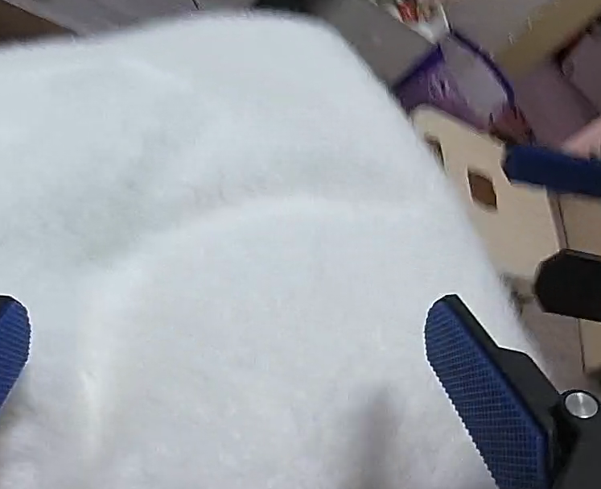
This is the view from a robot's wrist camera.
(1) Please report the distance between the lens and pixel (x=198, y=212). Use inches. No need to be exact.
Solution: 7
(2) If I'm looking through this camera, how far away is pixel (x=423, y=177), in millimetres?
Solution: 238
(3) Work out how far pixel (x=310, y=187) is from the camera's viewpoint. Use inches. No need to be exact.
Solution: 8
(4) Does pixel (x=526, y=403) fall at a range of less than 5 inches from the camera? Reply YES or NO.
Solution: YES
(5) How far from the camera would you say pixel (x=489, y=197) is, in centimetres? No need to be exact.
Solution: 108
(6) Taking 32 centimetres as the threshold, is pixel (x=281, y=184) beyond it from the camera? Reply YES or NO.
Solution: NO
